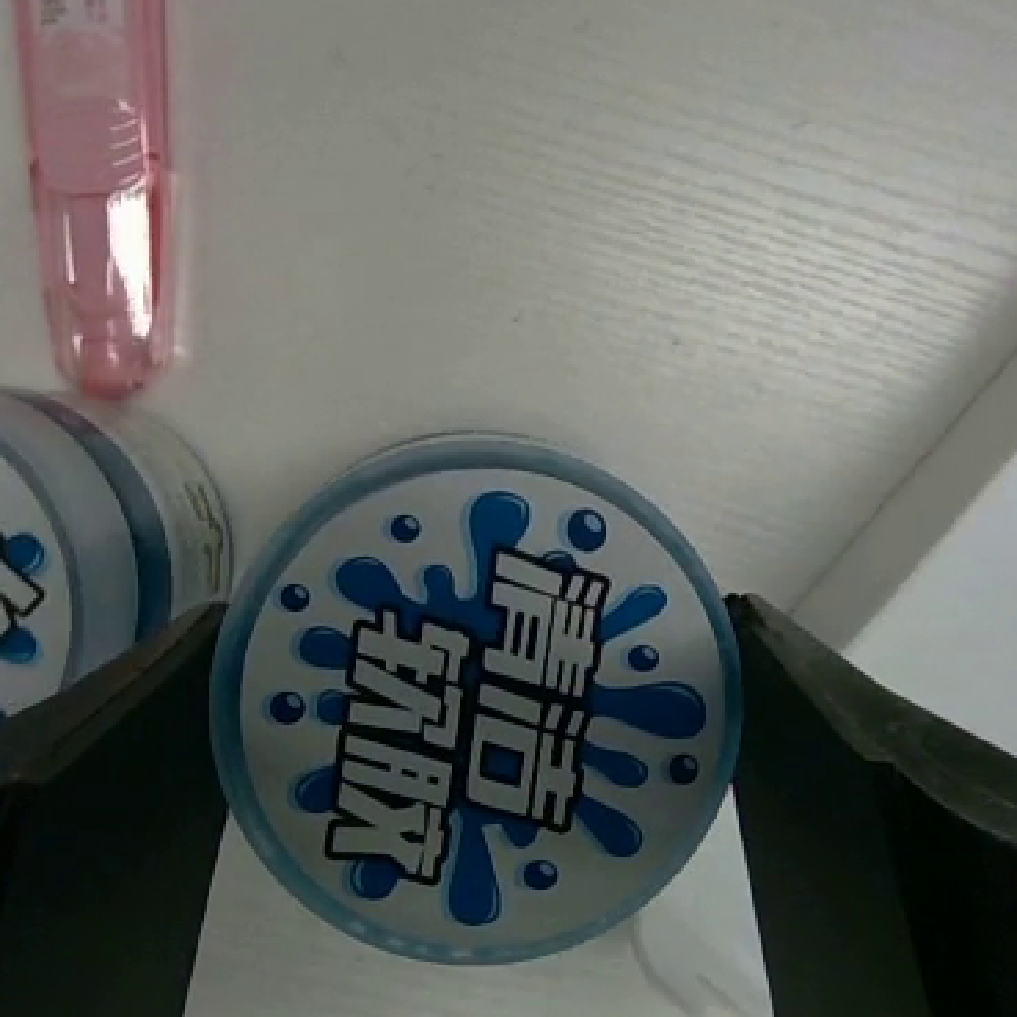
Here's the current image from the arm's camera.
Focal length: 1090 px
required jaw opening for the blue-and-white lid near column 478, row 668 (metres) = 0.06
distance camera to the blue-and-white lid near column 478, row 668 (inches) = 5
